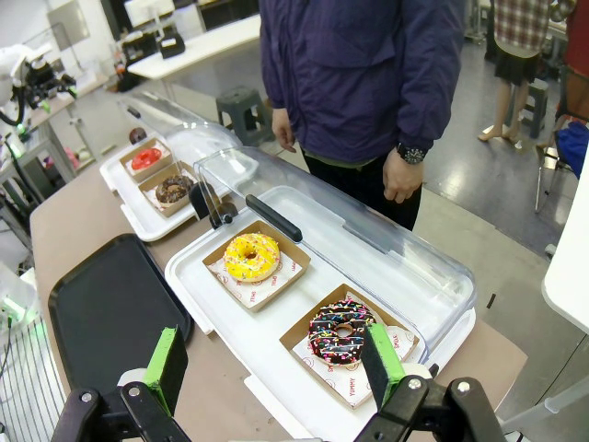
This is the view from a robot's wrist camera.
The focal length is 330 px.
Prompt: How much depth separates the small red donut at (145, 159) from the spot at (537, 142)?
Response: 119.8 centimetres.

